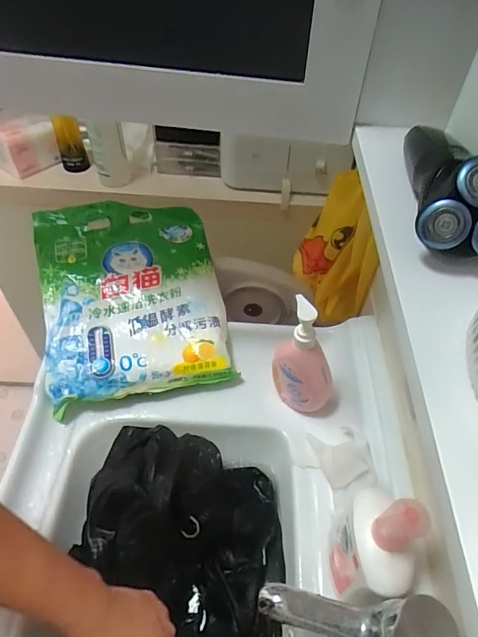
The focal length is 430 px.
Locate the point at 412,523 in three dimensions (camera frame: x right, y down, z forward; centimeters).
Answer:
(14.4, 17.1, 34.1)

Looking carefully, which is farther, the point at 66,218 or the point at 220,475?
the point at 66,218

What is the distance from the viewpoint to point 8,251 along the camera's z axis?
96.2 centimetres

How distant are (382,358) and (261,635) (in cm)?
37.7

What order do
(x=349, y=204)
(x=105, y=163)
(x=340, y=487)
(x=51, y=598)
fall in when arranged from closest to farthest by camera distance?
(x=51, y=598) → (x=340, y=487) → (x=349, y=204) → (x=105, y=163)

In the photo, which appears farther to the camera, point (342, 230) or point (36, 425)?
point (342, 230)

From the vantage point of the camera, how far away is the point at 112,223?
695 millimetres

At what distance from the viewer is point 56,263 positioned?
66.3 cm

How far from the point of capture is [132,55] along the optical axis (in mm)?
366

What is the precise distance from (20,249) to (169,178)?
0.360 m

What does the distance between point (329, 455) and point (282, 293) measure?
1.026 ft

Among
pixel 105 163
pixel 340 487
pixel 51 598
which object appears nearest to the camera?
pixel 51 598

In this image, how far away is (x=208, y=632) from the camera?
1.579ft

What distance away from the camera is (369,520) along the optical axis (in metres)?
0.407

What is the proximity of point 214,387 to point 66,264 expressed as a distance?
293 millimetres

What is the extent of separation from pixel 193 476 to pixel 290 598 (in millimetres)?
203

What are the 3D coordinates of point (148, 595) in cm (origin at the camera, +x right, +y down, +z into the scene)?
(-9.4, 28.9, 43.8)

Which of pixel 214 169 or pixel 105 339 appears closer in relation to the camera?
pixel 105 339

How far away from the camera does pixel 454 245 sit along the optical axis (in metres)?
0.257

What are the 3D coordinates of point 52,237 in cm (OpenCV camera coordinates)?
(-29.1, -12.6, 68.5)

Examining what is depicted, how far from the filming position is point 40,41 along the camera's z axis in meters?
0.357

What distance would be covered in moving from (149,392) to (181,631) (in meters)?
0.291

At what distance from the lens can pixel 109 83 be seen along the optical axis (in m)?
0.409
